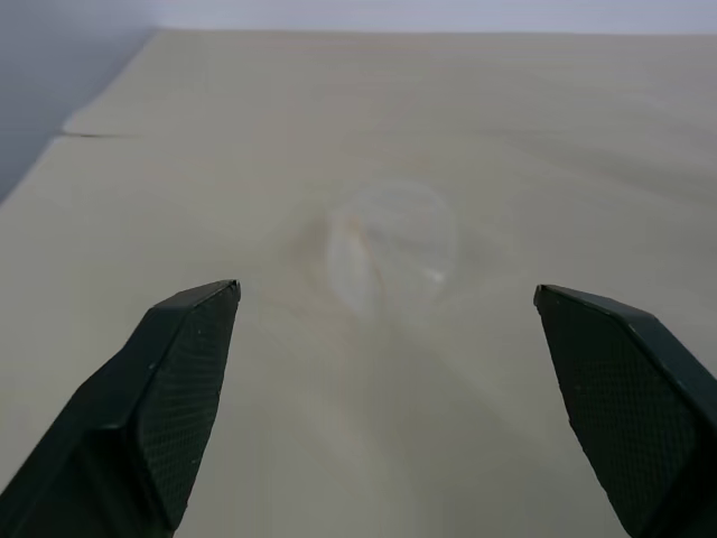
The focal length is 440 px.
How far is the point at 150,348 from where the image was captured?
0.064 m

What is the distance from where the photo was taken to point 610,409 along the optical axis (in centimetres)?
7.3

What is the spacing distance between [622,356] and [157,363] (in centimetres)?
7.1

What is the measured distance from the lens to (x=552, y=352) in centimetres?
9.5

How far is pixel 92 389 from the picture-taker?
0.059m

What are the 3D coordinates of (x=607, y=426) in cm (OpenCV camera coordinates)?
(4.2, 2.7, 7.4)

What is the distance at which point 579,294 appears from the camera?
91mm

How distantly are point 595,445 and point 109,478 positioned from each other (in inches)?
3.09

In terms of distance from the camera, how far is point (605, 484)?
3.01 inches

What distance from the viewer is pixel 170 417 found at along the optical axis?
2.56 inches

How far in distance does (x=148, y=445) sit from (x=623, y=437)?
0.235ft

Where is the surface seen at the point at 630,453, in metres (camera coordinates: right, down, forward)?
(0.043, 0.029, 0.068)

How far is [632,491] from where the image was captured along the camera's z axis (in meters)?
0.069

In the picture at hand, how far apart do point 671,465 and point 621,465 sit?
12mm

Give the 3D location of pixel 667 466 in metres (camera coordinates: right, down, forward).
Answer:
(0.043, 0.028, 0.061)

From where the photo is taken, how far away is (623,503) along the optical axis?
72mm
